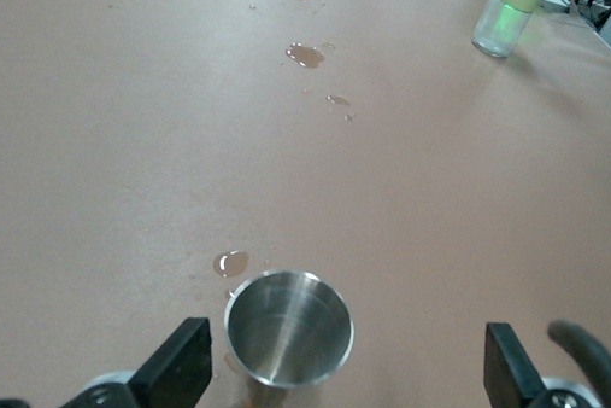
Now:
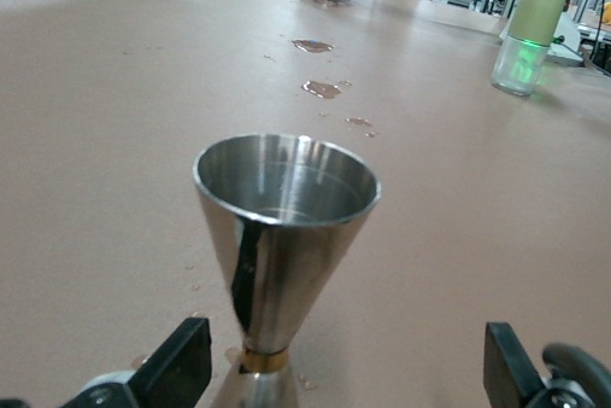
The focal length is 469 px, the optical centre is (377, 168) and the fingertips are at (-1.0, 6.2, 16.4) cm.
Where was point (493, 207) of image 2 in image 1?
[453, 204]
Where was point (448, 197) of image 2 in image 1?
[414, 193]
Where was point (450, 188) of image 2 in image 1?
[416, 183]
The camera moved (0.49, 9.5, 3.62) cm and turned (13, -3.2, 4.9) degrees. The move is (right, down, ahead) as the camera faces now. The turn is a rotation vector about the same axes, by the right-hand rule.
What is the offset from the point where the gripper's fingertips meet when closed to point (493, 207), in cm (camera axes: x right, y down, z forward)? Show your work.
Match in image 1: (453, 204)
Lens distortion: small
Corrected for the turn = (453, 204) rotated by (-13, 3.2, -4.9) degrees = (492, 307)
Shift in y = 307 - 207 = 100 px
Pixels from centre = 307 - 168 = 139 px
Depth = (focal length * move down - pixels from centre * move ahead) / shift = (469 * 9.5 - 139 * 3.62) / 100 = (4455.5 - 503.18) / 100 = 3952.32 / 100 = 39.5 cm
Right of the camera = (x - centre x) * depth / focal length = (493 - 377) * 39.5 / 469 = 9.8 cm
Down from the camera = (y - centre y) * depth / focal length = (207 - 168) * 39.5 / 469 = 3.3 cm
From the fingertips = (right, down, depth) - fingertips = (9.8, 3.3, 39.5) - (-1.0, 6.2, 16.4) = (10.8, -2.9, 23.1) cm
Between the fingers? no
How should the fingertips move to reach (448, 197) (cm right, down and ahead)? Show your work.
Match in image 1: (414, 193)
Lens distortion: small
Corrected for the turn = (414, 193) rotated by (-13, 3.2, -4.9) degrees = (449, 299)
Shift in y = 299 - 197 = 102 px
Pixels from centre = 299 - 168 = 131 px
Depth = (focal length * move down - pixels from centre * move ahead) / shift = (469 * 9.5 - 131 * 3.62) / 102 = (4455.5 - 474.22) / 102 = 3981.28 / 102 = 39.0 cm
Right of the camera = (x - centre x) * depth / focal length = (448 - 377) * 39.0 / 469 = 5.9 cm
Down from the camera = (y - centre y) * depth / focal length = (197 - 168) * 39.0 / 469 = 2.4 cm
From the fingertips = (right, down, depth) - fingertips = (5.9, 2.4, 39.0) - (-1.0, 6.2, 16.4) = (6.9, -3.8, 22.6) cm
Between the fingers? no
